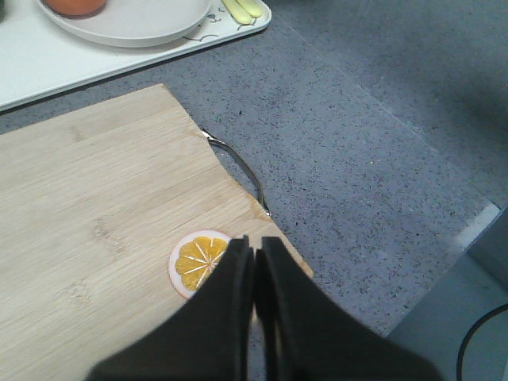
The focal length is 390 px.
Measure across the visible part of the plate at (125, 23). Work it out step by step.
Real size ≈ 14.5 cm
Opposite edges: (57, 23), (198, 23)
Size in the image = 198 - 57 = 141 px
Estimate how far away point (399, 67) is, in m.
0.507
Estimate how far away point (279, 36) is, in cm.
50.2
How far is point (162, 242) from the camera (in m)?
0.296
